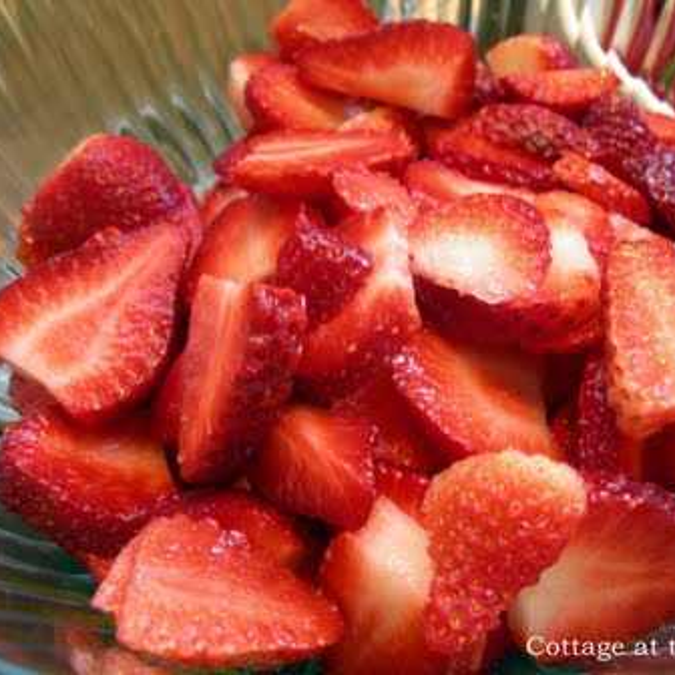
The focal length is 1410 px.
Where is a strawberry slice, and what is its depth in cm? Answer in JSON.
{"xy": [211, 603], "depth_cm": 20.9}
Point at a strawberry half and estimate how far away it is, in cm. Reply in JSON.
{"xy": [621, 569], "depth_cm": 21.8}
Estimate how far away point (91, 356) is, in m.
0.24
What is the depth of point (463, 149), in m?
0.28
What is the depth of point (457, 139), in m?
0.29
